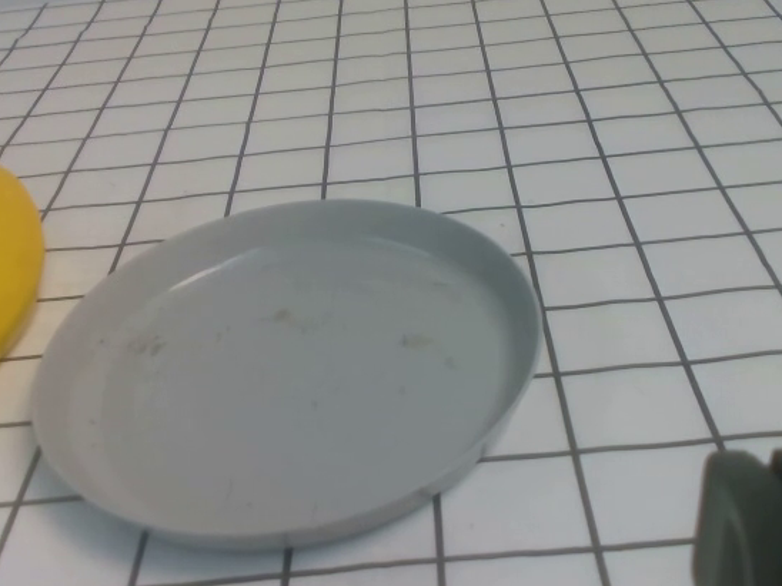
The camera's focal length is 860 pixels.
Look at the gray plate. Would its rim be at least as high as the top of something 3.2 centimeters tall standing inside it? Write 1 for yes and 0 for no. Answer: 0
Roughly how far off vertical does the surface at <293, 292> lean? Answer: 88°
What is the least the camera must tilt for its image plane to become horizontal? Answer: 53°
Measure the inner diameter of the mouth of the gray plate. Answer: 18.0 centimeters
